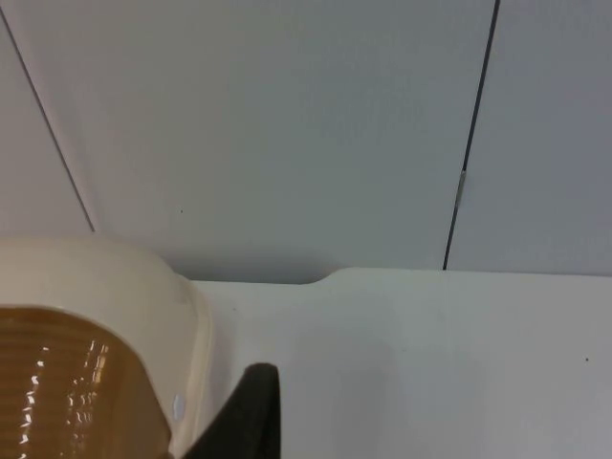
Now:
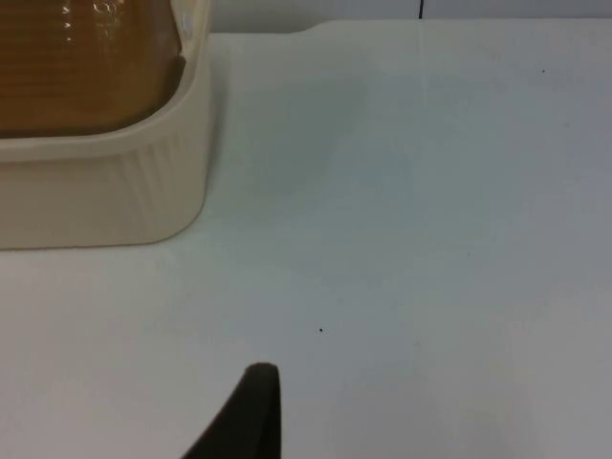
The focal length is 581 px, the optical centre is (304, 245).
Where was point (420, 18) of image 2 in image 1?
[444, 269]
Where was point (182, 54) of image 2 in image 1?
[171, 447]
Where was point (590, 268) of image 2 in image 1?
out of view
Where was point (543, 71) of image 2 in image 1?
[587, 361]
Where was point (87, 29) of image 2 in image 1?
out of view
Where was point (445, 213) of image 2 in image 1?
out of view
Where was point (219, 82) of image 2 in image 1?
[222, 359]
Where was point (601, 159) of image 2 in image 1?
out of view
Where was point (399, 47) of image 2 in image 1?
[422, 313]
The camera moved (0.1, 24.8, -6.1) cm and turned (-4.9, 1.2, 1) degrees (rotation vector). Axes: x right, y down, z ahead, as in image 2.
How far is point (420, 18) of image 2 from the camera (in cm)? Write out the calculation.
Same point in image 1: (444, 269)
Lens distortion: small
Corrected for the turn = (444, 269) rotated by (4.9, -1.2, -1) degrees = (431, 217)
Parallax in y = 217 − 18 = 199 px
Pixels from centre = 217 − 245 = -28 px
Depth = (focal length × move down − pixels from centre × move ahead) / parallax = (581 × 24.8 − (-28) × (-6.1)) / 199 = (14408.8 − 170.8) / 199 = 14238 / 199 = 71.5 cm
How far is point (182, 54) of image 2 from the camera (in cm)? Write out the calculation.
Same point in image 1: (171, 447)
Lens distortion: small
Corrected for the turn = (171, 447) rotated by (4.9, -1.2, -1) degrees = (165, 396)
Parallax in y = 396 − 54 = 342 px
Pixels from centre = 396 − 245 = 151 px
Depth = (focal length × move down − pixels from centre × move ahead) / parallax = (581 × 24.8 − 151 × (-6.1)) / 342 = (14408.8 − (-921.1)) / 342 = 15329.9 / 342 = 44.8 cm
